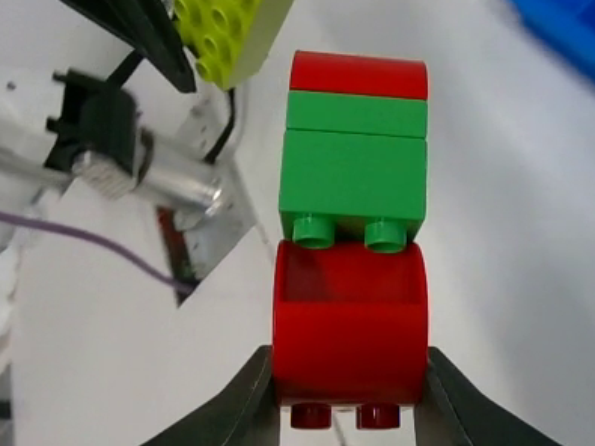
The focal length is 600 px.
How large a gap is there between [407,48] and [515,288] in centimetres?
22.6

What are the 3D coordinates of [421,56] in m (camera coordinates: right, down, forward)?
(0.097, -0.129, 0.466)

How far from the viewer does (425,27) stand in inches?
18.60

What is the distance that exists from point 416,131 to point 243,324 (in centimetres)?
41.2

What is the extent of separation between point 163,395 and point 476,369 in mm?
342

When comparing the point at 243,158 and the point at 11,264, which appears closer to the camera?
the point at 243,158

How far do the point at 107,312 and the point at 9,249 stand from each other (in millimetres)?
357

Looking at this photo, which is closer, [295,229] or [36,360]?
[295,229]

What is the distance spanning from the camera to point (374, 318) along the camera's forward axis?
4.91 inches

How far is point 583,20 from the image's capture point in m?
0.311

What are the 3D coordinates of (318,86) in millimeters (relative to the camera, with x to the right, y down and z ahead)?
(5, -31, 138)

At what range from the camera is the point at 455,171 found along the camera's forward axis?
40.9cm

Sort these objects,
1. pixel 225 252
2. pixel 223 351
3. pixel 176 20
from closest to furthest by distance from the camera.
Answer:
pixel 176 20, pixel 223 351, pixel 225 252

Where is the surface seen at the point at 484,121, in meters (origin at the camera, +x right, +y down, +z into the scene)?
(0.129, -0.070, 0.404)

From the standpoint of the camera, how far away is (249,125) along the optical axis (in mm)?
614

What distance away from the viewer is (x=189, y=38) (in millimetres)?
222

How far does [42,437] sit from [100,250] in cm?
24.1

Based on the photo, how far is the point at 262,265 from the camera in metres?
0.528

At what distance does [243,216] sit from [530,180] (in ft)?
0.938

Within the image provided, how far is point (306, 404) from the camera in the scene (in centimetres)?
13.1

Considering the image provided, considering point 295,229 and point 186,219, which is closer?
point 295,229

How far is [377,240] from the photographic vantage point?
12.7 centimetres

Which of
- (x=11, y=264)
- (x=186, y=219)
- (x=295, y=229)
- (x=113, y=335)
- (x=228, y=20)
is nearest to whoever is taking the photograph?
(x=295, y=229)
